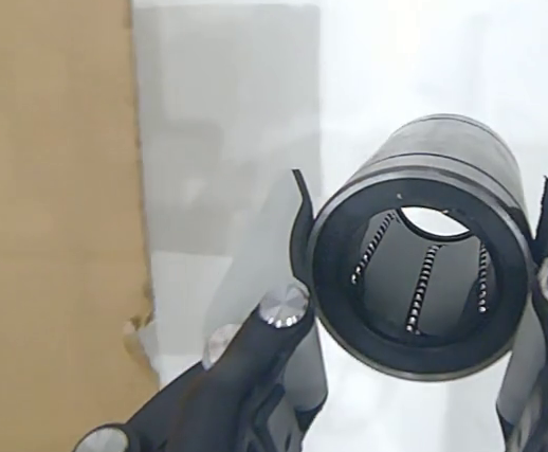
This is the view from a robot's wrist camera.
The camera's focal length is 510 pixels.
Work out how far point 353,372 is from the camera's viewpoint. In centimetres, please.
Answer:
Roughly 33.2cm
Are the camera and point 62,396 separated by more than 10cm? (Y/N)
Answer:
Y
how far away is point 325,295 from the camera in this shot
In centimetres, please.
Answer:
Roughly 11.3cm
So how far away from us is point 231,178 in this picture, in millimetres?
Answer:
Roughly 329mm
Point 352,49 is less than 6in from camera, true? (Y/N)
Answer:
N
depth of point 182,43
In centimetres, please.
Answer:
Roughly 31.9cm
